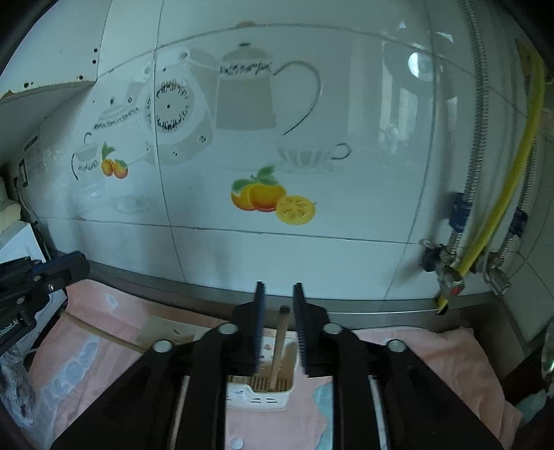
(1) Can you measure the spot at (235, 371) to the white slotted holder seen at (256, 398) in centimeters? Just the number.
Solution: 20.7
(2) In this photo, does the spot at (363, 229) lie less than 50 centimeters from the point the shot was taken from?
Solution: Yes
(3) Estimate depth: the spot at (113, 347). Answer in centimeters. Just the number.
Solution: 29.8
